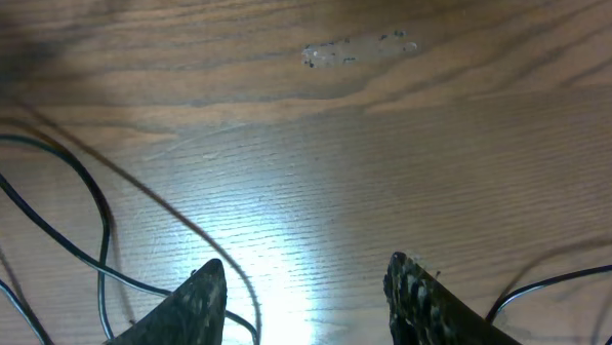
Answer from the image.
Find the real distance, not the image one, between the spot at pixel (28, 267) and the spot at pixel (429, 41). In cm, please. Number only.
35.7
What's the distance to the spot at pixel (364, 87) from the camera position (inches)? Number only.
9.5
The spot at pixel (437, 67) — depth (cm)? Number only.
24.1
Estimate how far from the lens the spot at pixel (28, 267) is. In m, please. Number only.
0.262
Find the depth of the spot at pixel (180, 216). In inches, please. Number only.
10.2
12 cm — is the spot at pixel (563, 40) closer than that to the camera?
No.
